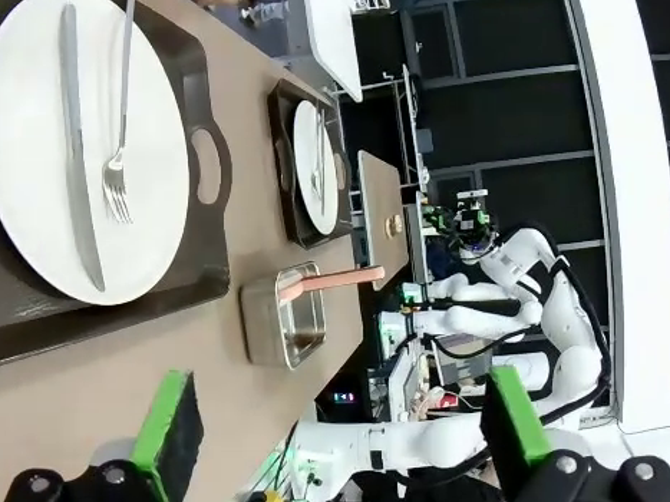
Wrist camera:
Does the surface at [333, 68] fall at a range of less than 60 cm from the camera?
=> no
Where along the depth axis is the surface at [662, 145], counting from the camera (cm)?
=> 380.6 cm
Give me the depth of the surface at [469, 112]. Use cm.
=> 458.9 cm
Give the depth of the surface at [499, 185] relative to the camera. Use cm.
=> 456.1 cm
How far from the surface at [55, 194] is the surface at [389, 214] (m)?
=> 2.419 m
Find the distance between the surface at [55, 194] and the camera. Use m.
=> 0.333 m
